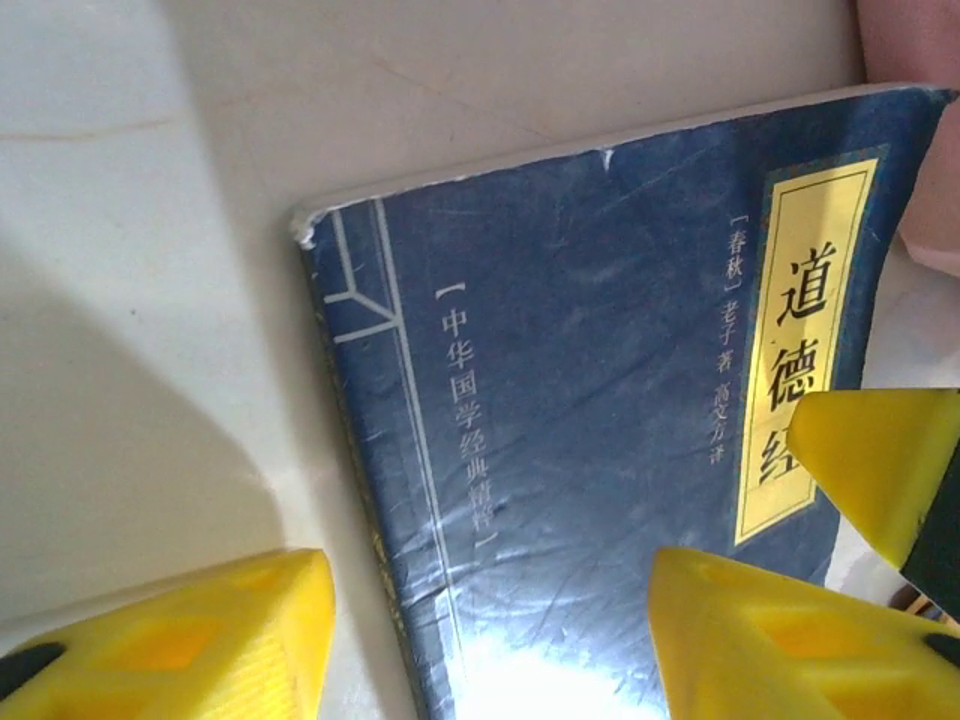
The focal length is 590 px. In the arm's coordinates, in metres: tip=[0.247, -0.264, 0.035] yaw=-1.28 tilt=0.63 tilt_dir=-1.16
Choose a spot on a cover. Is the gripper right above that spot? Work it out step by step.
Cover: at (570, 450)
Going straight down, the gripper lands at: (459, 548)
Offset right in the image ~ 0.024 m
Offset up in the image ~ 0.013 m
Image right, in the arm's axes = (cos(yaw), sin(yaw)) = (cos(-1.28), sin(-1.28)) = (0.287, -0.958)
Image up, in the arm's axes = (-sin(yaw), cos(yaw)) = (0.958, 0.287)
Move = offset right * image right + offset up * image up = 0.024 * (0.287, -0.958) + 0.013 * (0.958, 0.287) = (0.019, -0.019) m
New position = tip + move = (0.247, -0.264) + (0.019, -0.019) = (0.266, -0.283) m
Length of the move = sqrt(0.019**2 + (-0.019)**2) = 0.027 m
Lined up (within 0.02 m)? 0.027 >= 0.02, so no
